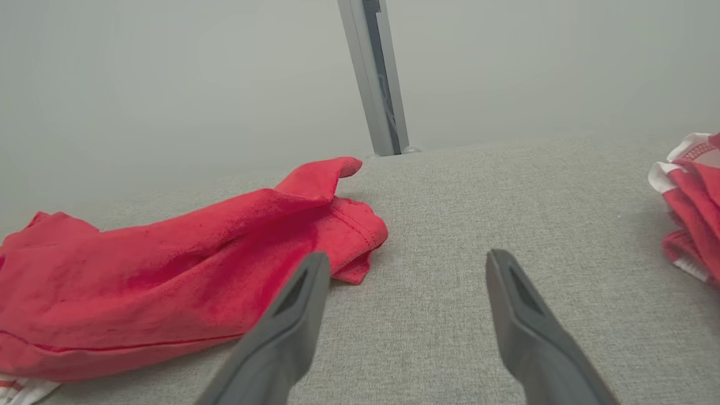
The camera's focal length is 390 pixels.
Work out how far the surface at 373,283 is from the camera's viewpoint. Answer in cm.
24.2 cm.
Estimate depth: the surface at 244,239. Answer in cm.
22.5 cm.
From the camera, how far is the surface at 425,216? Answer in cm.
29.6 cm.
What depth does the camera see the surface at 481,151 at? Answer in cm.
39.5 cm.
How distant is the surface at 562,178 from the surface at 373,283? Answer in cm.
18.3 cm.
